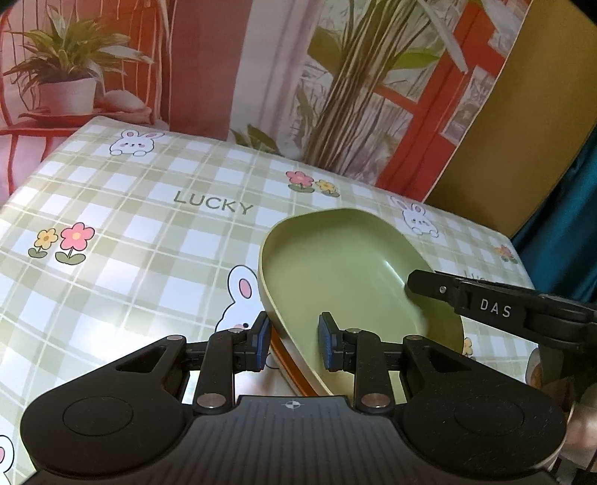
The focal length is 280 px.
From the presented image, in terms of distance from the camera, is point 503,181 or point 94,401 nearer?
point 94,401

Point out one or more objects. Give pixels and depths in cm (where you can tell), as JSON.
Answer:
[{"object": "checked tablecloth", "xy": [131, 231], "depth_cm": 25.7}, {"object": "orange plate", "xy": [294, 373]}]

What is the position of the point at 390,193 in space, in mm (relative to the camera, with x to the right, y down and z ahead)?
(174, -106, 472)

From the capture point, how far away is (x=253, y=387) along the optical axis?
0.660 feet

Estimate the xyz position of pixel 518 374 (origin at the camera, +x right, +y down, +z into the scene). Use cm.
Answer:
(32.3, 17.5, 27.4)

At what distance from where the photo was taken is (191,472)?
3.6 cm

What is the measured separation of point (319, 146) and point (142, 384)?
1.550 ft

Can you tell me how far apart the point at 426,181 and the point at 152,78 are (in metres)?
0.527

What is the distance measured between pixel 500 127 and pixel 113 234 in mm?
633

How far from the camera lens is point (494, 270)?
41.4cm

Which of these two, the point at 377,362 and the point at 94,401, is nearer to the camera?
the point at 94,401

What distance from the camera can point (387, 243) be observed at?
21.8 centimetres

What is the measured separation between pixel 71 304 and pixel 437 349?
269 mm

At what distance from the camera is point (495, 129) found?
385mm

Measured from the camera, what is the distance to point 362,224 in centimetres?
21.9

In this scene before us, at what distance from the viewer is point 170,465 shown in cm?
3.6

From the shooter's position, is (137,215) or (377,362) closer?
(377,362)

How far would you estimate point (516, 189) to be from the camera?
46.3cm
